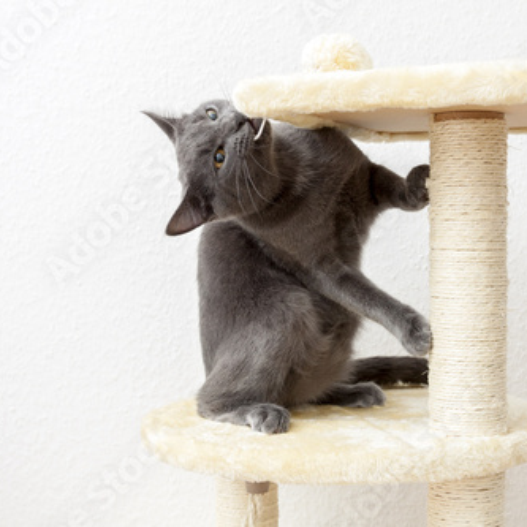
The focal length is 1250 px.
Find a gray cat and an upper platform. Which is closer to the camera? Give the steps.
Gray cat: pixel (288, 266), depth ~ 128.7 cm
Upper platform: pixel (458, 92), depth ~ 109.2 cm
Depths: 109.2 < 128.7
Answer: upper platform
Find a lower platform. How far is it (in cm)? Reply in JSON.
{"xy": [345, 445], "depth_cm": 115.5}
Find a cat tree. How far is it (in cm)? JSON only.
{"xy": [461, 284], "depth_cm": 117.6}
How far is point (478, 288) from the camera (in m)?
1.18
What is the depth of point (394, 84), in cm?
110.4
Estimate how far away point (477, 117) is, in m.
1.17
